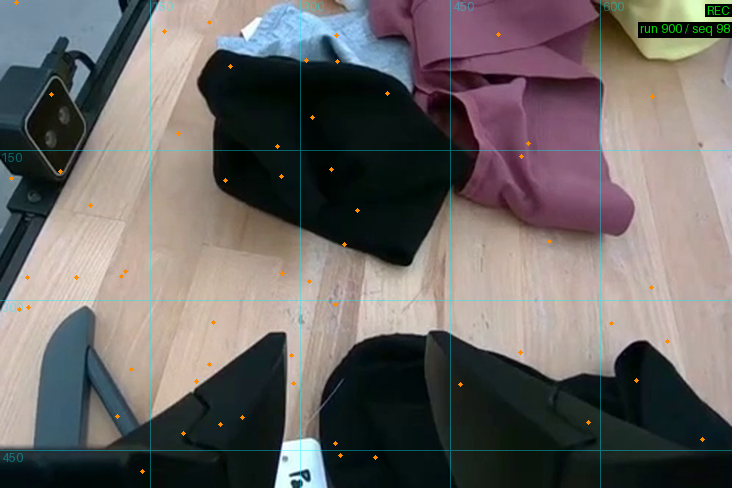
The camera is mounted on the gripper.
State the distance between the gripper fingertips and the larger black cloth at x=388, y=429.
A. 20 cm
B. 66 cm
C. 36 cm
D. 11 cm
D
